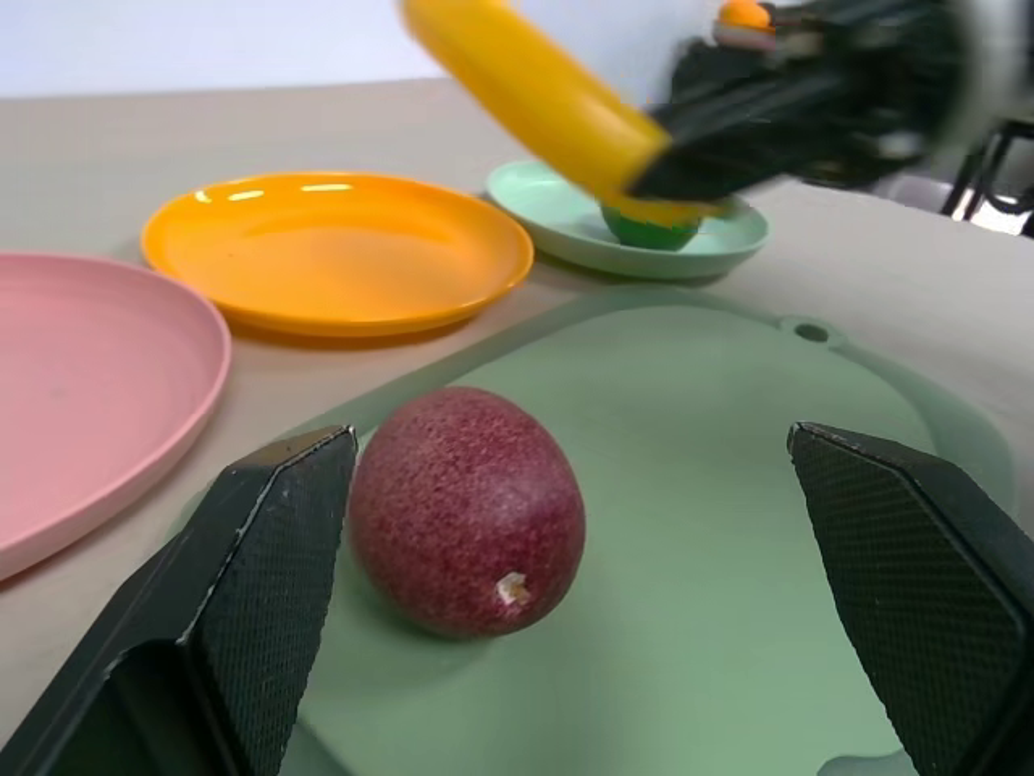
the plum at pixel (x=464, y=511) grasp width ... 6.1 cm
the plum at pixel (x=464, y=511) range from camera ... 14.0 cm
